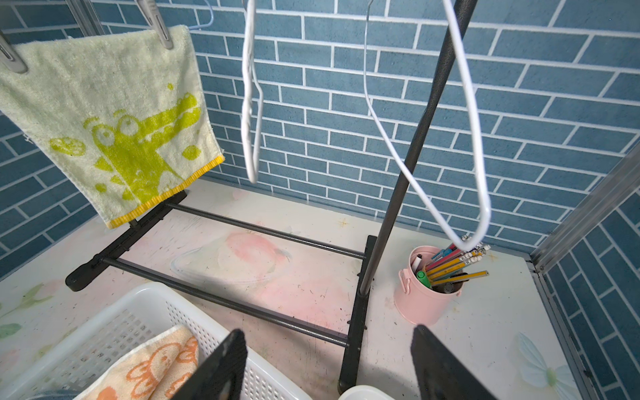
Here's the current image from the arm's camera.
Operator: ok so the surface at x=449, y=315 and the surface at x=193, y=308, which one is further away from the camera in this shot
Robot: the surface at x=449, y=315
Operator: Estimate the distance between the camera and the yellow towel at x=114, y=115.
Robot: 34.7 centimetres
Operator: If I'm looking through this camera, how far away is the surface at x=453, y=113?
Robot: 45.5 centimetres
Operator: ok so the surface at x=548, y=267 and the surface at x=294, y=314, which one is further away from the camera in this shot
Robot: the surface at x=548, y=267
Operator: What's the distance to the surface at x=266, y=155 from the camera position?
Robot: 67.6 centimetres
